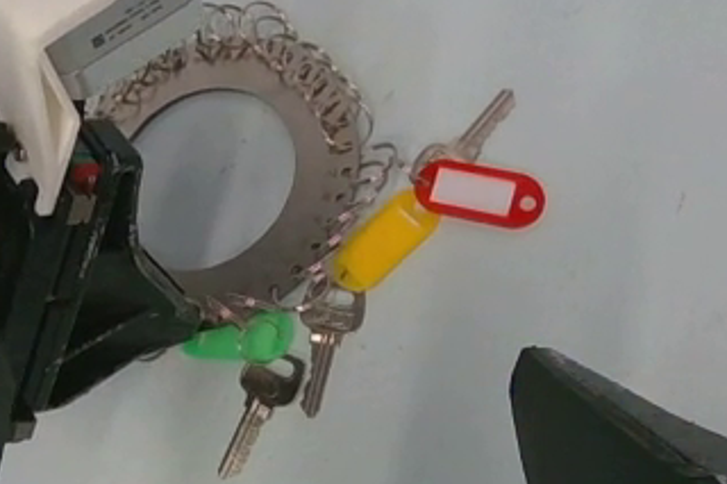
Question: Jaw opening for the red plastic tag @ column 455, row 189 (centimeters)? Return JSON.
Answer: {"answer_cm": 2.2}

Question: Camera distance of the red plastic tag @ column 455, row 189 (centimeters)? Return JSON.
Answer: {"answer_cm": 33.5}

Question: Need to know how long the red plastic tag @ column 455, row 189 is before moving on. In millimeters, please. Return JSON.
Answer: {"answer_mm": 48}

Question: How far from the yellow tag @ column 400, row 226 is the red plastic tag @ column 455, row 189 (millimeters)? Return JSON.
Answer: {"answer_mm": 24}

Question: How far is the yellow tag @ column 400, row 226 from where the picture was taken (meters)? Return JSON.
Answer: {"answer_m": 0.338}

